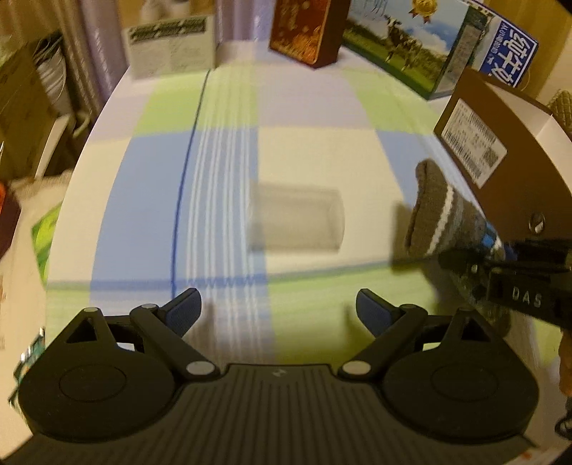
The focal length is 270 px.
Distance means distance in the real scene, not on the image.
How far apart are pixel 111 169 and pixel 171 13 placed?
8.79 inches

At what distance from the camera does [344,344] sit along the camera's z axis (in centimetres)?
17.8

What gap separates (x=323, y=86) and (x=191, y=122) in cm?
19.8

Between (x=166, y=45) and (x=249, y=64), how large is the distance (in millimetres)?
137

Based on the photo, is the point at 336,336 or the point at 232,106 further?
the point at 232,106

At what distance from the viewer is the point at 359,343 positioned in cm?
17.9

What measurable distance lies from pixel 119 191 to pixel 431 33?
0.49 meters

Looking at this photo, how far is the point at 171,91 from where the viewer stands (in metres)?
0.31

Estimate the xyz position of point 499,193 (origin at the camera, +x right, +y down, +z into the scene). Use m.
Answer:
(0.253, -0.039, 0.229)

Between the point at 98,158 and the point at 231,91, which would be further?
the point at 231,91

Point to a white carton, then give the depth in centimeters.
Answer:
(171, 47), 29.0 centimeters

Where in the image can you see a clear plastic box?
[296,222]

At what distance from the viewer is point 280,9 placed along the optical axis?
0.32 metres

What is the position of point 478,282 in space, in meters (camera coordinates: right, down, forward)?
(0.140, 0.038, 0.148)

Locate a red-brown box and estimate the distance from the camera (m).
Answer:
(307, 32), 0.328 m

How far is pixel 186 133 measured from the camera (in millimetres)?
269

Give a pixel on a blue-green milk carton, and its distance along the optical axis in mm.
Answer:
[429,47], 311 mm

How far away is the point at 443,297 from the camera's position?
0.664ft

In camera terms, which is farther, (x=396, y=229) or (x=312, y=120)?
(x=312, y=120)

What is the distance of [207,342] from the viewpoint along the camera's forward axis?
0.17 m

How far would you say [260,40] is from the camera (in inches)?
16.64
